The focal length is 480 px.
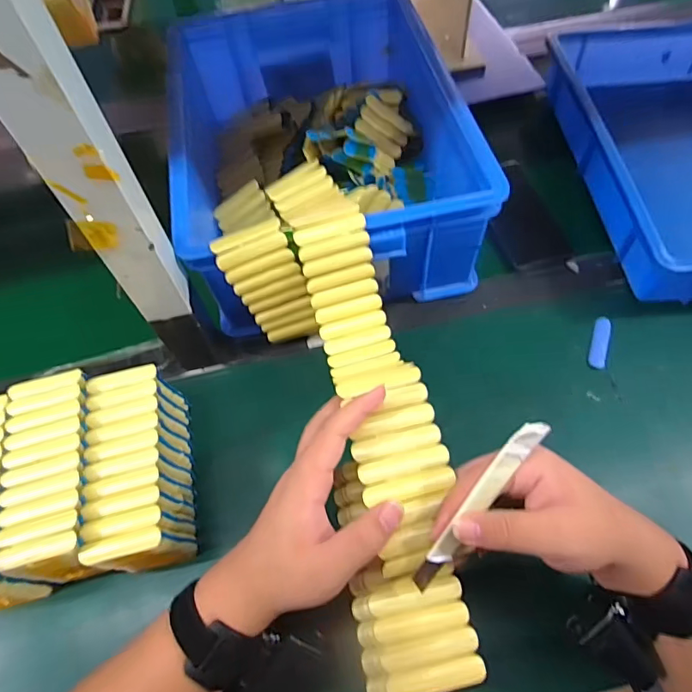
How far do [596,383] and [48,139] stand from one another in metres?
0.501

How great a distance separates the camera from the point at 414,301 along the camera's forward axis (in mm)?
552

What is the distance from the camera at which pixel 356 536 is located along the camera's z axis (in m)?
0.278

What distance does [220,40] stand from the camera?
2.082ft

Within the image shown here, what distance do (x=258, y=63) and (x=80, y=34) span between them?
0.846ft

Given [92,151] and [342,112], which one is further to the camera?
[342,112]

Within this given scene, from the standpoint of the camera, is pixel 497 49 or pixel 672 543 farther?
pixel 497 49

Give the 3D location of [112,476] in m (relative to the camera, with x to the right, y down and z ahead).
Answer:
(-0.188, 0.105, 0.389)

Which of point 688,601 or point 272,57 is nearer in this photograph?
point 688,601

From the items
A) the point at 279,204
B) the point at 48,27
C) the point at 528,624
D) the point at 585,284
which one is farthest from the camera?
the point at 585,284

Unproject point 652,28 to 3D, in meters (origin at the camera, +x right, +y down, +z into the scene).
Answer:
(0.445, -0.461, 0.703)

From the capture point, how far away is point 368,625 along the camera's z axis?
0.326m

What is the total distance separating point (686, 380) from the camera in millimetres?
485

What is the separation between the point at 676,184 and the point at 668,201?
2.6cm

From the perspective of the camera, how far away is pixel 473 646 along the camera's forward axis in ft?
1.022

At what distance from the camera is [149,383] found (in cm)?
42.2

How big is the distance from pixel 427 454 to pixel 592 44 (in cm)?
70.8

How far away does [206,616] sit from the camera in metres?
0.307

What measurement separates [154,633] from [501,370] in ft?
1.238

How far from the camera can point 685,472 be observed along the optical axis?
454 millimetres

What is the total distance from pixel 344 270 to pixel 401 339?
120 mm

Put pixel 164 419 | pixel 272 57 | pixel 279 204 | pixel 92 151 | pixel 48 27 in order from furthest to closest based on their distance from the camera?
pixel 272 57, pixel 279 204, pixel 164 419, pixel 92 151, pixel 48 27

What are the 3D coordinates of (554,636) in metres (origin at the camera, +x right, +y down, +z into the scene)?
(0.155, 0.216, 0.359)
